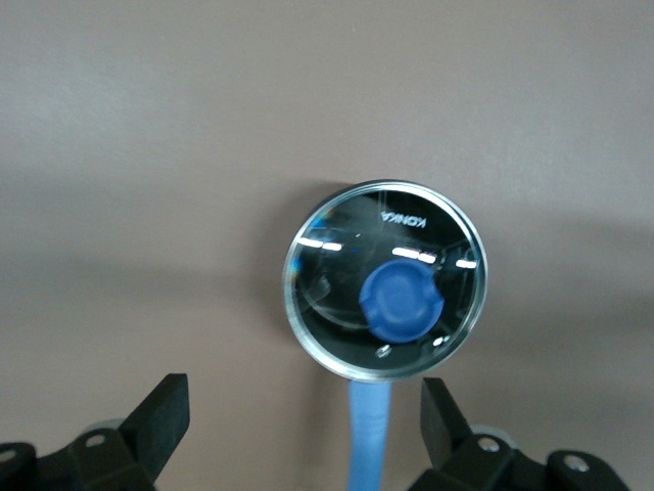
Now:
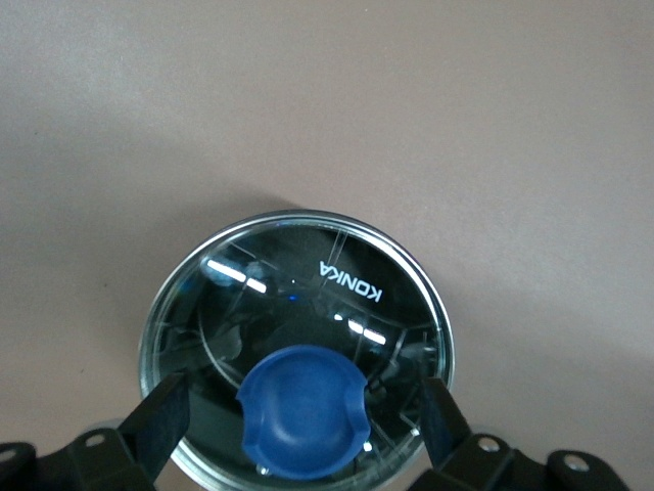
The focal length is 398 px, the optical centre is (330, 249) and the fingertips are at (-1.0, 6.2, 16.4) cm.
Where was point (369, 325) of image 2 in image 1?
[421, 250]
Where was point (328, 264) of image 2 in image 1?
[386, 212]
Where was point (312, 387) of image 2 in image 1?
[401, 285]
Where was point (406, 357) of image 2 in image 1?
[450, 269]
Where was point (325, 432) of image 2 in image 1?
[415, 309]
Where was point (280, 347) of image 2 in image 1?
[374, 269]
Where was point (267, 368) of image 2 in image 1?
[372, 281]
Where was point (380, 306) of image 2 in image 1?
[425, 234]
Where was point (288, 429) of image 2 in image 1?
[394, 314]
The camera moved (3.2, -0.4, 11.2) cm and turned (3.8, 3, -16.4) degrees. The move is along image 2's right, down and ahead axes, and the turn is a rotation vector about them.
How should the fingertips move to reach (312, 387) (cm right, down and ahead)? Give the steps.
In image 1: (401, 285)
Lens distortion: small
With the camera's turn undone = (401, 285) rotated by (-3.8, -3, 16.4) degrees = (364, 327)
Shift in y = 327 - 387 = -60 px
Pixels from centre = 327 - 249 = 78 px
Depth = (focal length × move down - pixels from centre × move ahead) / shift = (398 × (-0.4) - 78 × 11.2) / (-60) = (-159.2 - 873.6) / (-60) = -1032.8 / (-60) = 17.2 cm
Right of the camera = (x - centre x) × depth / focal length = (312 - 330) × 17.2 / 398 = -0.8 cm
Down from the camera = (y - centre y) × depth / focal length = (387 - 249) × 17.2 / 398 = 6.0 cm
From the fingertips = (right, down, depth) - fingertips = (-0.8, 6.0, 17.2) - (-1.0, 6.2, 16.4) = (0.2, -0.2, 0.8) cm
Between the fingers? maybe
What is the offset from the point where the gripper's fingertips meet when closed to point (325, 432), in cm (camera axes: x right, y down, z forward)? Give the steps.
In image 1: (415, 309)
Lens distortion: small
With the camera's turn undone = (415, 309) rotated by (-3.8, -3, 16.4) degrees = (371, 354)
Shift in y = 354 - 432 = -78 px
Pixels from centre = 354 - 249 = 105 px
Depth = (focal length × move down - pixels from centre × move ahead) / shift = (398 × (-0.4) - 105 × 11.2) / (-78) = (-159.2 - 1176) / (-78) = -1335.2 / (-78) = 17.1 cm
Right of the camera = (x - centre x) × depth / focal length = (325 - 330) × 17.1 / 398 = -0.2 cm
Down from the camera = (y - centre y) × depth / focal length = (432 - 249) × 17.1 / 398 = 7.9 cm
From the fingertips = (right, down, depth) - fingertips = (-0.2, 7.9, 17.1) - (-1.0, 6.2, 16.4) = (0.8, 1.7, 0.7) cm
Between the fingers? maybe
